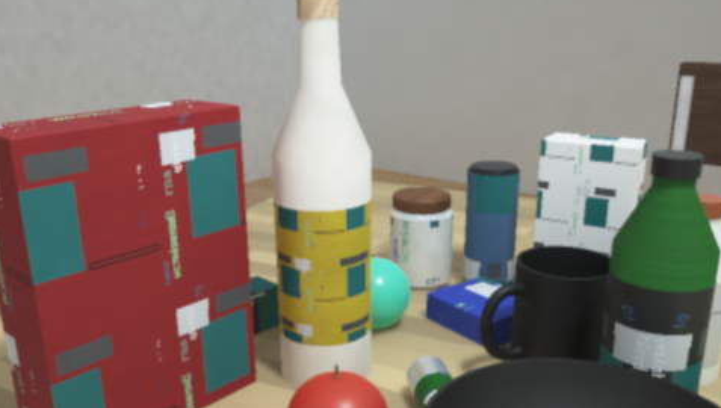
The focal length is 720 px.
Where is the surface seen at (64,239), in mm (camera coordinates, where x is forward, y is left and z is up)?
(432, 181, -22)

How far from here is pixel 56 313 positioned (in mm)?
436

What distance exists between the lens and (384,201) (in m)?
1.115

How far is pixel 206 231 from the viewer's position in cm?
51.5

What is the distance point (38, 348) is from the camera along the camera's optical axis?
1.440 feet

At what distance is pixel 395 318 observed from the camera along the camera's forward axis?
657 mm

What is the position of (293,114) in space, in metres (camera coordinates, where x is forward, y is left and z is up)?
(0.528, 0.049, 0.065)

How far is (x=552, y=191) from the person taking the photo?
0.664 m

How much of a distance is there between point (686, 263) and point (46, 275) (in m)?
0.392

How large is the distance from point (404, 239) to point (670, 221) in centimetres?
33.6

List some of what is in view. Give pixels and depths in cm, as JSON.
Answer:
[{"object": "mug", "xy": [552, 306], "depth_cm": 54.7}, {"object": "bottle", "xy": [662, 277], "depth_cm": 45.1}]

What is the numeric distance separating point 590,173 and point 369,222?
0.218 meters

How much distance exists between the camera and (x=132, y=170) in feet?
1.512

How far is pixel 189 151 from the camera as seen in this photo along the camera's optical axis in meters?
0.493
